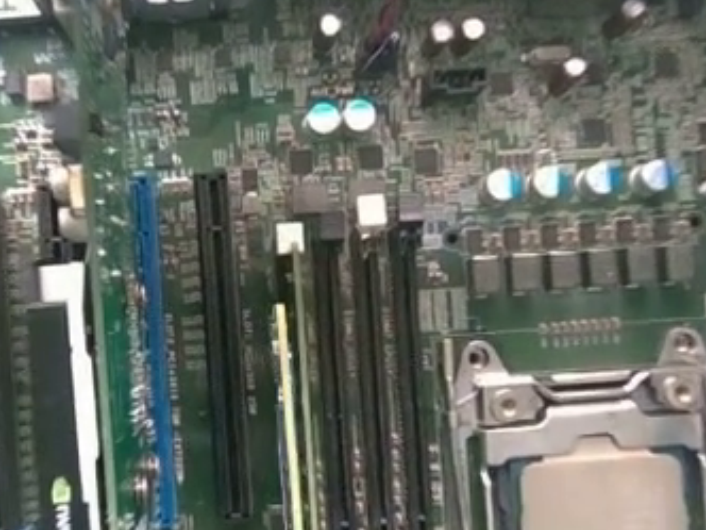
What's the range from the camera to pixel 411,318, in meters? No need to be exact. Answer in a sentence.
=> Pixel 411,318 lies at roughly 0.23 meters from the camera.
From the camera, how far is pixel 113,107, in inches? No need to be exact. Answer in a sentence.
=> Along the camera's viewing axis, pixel 113,107 is 7 inches out.
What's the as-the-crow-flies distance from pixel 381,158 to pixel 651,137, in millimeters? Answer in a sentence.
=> Going straight from pixel 381,158 to pixel 651,137 covers 74 millimeters.
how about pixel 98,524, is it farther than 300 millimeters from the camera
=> No.
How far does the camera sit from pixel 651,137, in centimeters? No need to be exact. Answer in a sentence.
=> The estimated depth of pixel 651,137 from the camera is 24 centimeters.
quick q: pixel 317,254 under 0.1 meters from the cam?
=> No.
